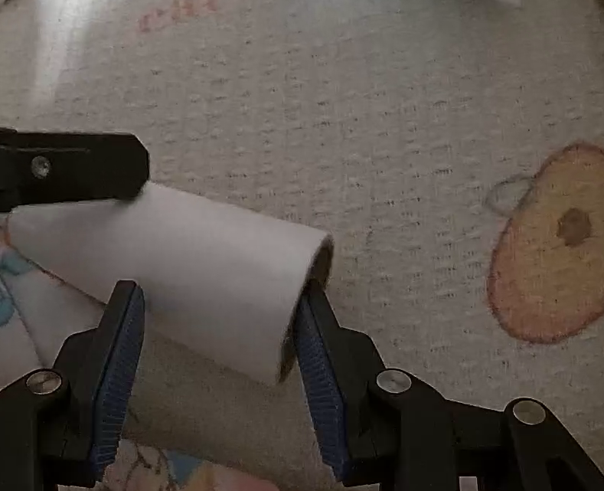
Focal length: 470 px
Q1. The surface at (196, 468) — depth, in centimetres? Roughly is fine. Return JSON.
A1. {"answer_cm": 13}

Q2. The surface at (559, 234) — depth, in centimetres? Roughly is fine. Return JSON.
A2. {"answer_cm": 14}

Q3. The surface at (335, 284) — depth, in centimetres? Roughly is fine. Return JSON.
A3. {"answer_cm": 15}

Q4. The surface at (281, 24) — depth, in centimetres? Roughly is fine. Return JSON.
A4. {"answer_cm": 16}

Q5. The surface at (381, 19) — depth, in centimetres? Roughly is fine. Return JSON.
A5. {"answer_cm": 16}

